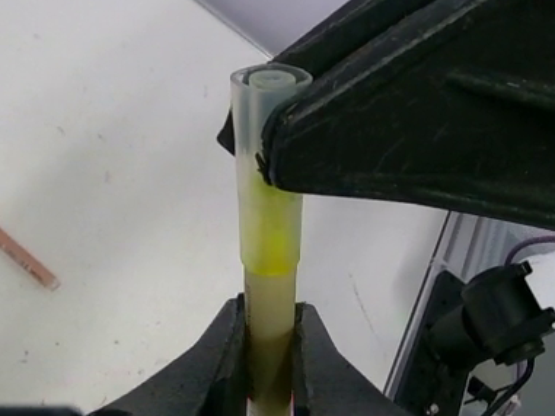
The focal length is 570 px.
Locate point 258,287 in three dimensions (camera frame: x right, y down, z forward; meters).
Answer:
(-0.004, 0.016, 0.114)

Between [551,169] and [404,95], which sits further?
[551,169]

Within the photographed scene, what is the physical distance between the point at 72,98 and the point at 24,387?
29.0cm

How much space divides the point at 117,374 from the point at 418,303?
34.8 cm

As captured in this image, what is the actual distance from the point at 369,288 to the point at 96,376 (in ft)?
1.00

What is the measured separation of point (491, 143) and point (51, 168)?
18.97 inches

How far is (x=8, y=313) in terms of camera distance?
1.436 ft

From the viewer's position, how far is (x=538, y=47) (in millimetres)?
103

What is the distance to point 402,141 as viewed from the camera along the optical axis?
3.94 inches

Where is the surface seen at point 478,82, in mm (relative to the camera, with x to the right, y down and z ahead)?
(35, -22, 100)

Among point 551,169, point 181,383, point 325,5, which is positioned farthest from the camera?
point 325,5

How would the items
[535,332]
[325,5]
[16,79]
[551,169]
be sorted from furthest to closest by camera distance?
1. [325,5]
2. [16,79]
3. [535,332]
4. [551,169]

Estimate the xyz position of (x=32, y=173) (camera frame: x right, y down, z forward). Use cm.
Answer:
(-21.5, -3.0, 51.2)

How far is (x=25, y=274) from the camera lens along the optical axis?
1.508 ft

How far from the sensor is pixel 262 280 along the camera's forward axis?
11.2cm

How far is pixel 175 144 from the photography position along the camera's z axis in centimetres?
60.5

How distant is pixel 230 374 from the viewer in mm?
96

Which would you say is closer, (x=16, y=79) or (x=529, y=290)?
(x=529, y=290)

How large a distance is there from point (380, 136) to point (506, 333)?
458 millimetres

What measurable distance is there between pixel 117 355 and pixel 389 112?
0.41 meters

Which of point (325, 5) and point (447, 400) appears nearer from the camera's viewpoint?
point (447, 400)

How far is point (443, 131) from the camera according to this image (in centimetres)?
10.3

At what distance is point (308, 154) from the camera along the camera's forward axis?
0.307 feet
